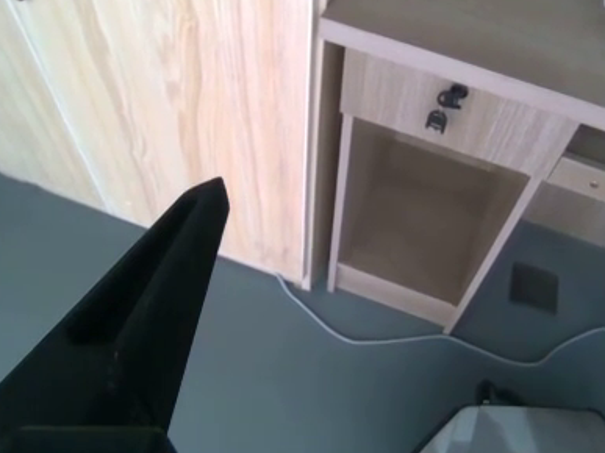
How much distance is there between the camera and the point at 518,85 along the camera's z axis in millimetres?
524

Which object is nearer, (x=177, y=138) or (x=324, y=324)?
(x=177, y=138)

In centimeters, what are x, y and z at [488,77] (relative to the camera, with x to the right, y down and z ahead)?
(20.2, -16.3, 53.2)

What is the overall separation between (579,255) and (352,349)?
0.588 m

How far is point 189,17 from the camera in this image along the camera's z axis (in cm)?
63.3

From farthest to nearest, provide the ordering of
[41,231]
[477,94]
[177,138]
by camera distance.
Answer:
[41,231] > [177,138] > [477,94]

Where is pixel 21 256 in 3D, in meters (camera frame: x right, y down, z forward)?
(-0.585, 0.063, 1.164)

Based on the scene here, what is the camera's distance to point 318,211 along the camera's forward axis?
87.7 centimetres

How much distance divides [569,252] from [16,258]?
122.8 cm

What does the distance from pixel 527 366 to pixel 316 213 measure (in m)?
0.560

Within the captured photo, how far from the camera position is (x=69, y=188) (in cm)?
110.4

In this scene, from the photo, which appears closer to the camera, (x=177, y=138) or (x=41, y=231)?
(x=177, y=138)

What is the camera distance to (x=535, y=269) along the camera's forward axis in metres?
1.127

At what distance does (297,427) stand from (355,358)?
0.561 feet

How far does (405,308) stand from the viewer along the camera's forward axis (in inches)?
41.53

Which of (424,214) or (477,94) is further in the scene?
(424,214)

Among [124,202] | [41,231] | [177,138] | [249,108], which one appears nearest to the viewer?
[249,108]

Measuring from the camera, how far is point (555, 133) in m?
0.566

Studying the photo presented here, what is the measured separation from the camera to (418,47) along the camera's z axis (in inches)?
21.38

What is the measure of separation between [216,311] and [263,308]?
9.5 cm

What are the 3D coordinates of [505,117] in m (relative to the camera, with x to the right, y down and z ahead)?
(0.239, -0.128, 0.575)

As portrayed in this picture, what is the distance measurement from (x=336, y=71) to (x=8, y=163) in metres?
0.789

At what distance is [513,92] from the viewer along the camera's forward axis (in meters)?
0.531
